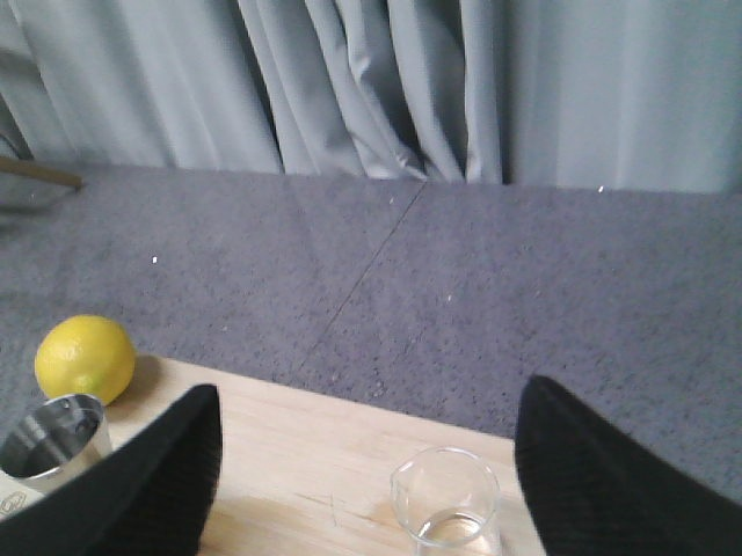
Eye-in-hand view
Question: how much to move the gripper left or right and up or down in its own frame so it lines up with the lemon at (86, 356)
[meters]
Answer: Left: 0.193 m / down: 0.123 m

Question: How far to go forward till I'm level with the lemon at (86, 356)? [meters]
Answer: Around 0.246 m

